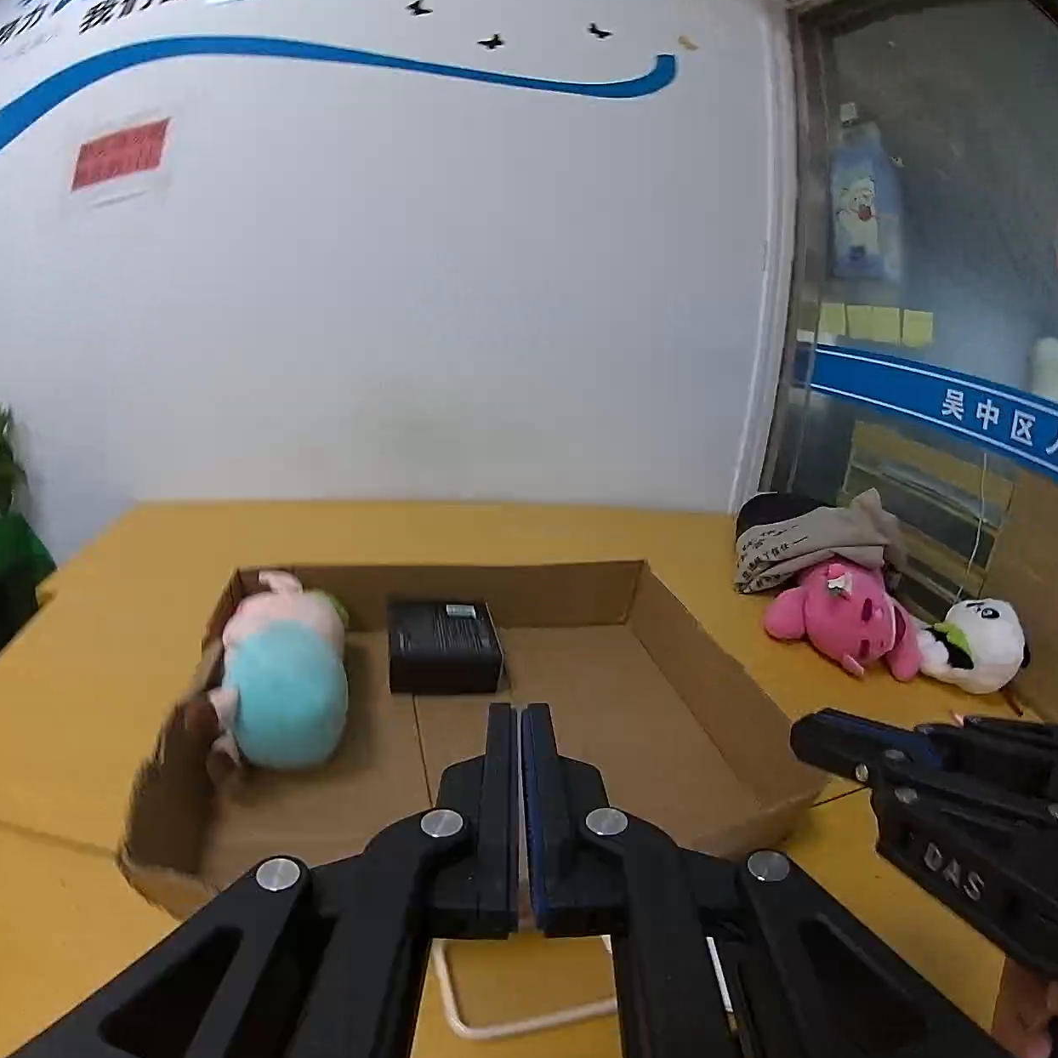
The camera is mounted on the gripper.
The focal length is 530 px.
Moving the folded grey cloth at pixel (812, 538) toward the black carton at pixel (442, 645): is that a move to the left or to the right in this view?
left

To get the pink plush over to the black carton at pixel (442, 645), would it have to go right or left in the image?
left

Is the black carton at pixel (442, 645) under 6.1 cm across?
nope

